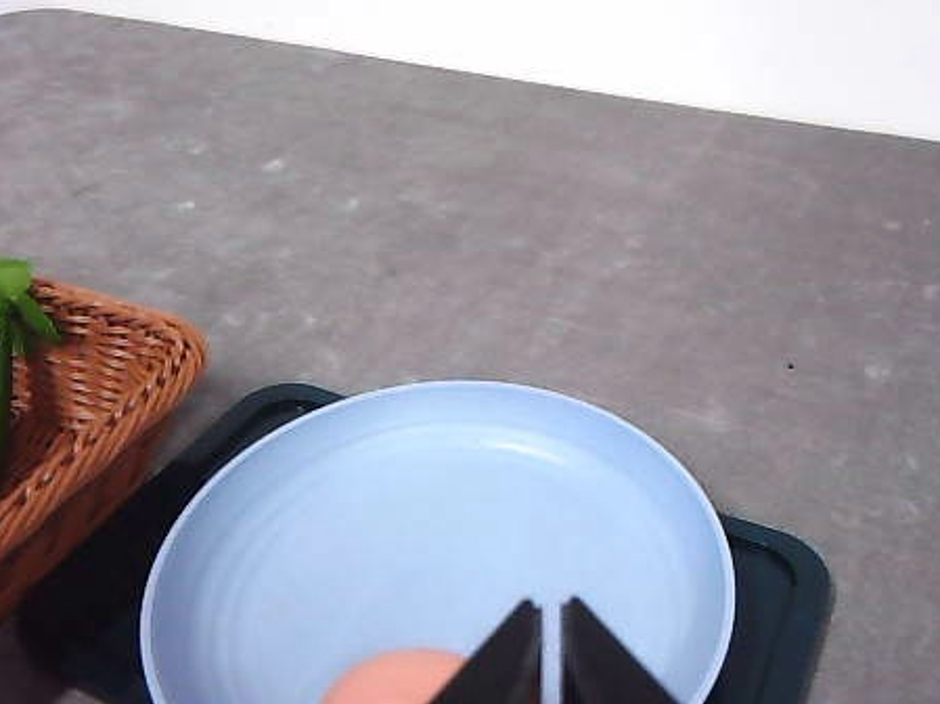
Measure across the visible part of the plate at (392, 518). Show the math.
Real size ≈ 19.6 cm
Edges: (143, 602), (733, 602)
Size in the image = 733 − 143 = 590 px
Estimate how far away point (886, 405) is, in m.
0.44
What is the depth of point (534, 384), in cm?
45.3
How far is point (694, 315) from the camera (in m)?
0.50
